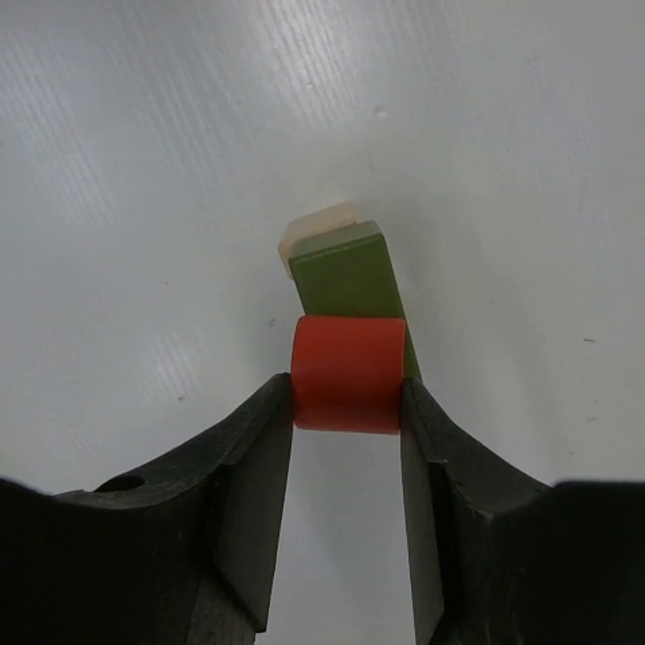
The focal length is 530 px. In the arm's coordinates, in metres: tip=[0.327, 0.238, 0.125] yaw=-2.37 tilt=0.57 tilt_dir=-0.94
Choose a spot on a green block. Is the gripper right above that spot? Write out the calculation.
Green block: pixel (341, 268)
Where the gripper would land: (345, 377)
Offset right in the image ≈ 0.000 m
Offset up in the image ≈ 0.030 m
Image right, in the arm's axes = (cos(yaw), sin(yaw)) = (cos(-2.37), sin(-2.37)) = (-0.717, -0.697)
Image up, in the arm's axes = (-sin(yaw), cos(yaw)) = (0.697, -0.717)
Move = offset right × image right + offset up × image up = 0.000 × (-0.717, -0.697) + 0.030 × (0.697, -0.717) = (0.021, -0.022) m
New position = tip + move = (0.327, 0.238) + (0.021, -0.022) = (0.348, 0.216) m
Distance to move = √(0.021² + (-0.022)²) = 0.030 m
Lined up (within 0.02 m)? 0.030 ≥ 0.02, so no
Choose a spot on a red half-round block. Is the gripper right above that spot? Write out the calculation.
Red half-round block: pixel (347, 359)
Where the gripper would land: (345, 377)
Offset right in the image ≈ 0.001 m
Offset up in the image ≈ 0.004 m
Image right, in the arm's axes = (cos(yaw), sin(yaw)) = (cos(-2.37), sin(-2.37)) = (-0.717, -0.697)
Image up, in the arm's axes = (-sin(yaw), cos(yaw)) = (0.697, -0.717)
Move = offset right × image right + offset up × image up = 0.001 × (-0.717, -0.697) + 0.004 × (0.697, -0.717) = (0.002, -0.004) m
New position = tip + move = (0.327, 0.238) + (0.002, -0.004) = (0.329, 0.234) m
Distance to move = √(0.002² + (-0.004)²) = 0.004 m
Lined up (within 0.02 m)? 0.004 < 0.02, so yes
